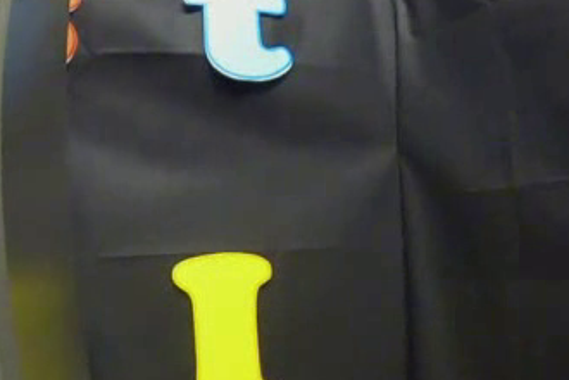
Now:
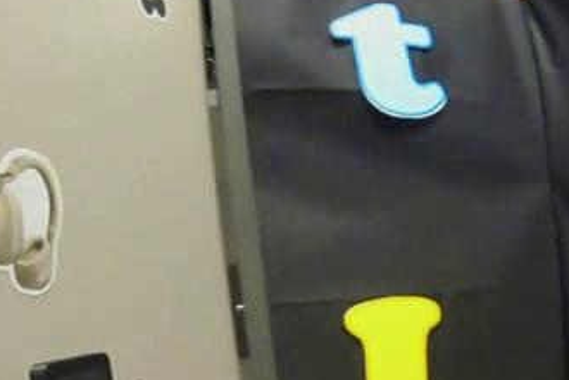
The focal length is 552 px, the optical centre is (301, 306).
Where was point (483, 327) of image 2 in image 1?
[319, 286]
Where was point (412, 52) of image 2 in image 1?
[264, 19]
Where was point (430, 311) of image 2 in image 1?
[260, 268]
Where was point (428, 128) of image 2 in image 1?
[272, 91]
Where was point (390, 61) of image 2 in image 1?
[239, 26]
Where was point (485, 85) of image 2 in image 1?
[338, 51]
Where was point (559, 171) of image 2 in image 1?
[407, 137]
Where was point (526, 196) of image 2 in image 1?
[372, 159]
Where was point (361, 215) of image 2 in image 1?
[195, 174]
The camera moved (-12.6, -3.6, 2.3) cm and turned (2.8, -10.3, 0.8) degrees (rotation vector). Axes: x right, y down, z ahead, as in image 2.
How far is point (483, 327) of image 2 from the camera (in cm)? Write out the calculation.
Match in image 1: (319, 286)
Lens distortion: too large to triangulate
Depth by eye ≈ 100.4 cm
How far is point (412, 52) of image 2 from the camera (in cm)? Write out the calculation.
Match in image 1: (264, 19)
Lens distortion: too large to triangulate
Depth by eye ≈ 101.4 cm
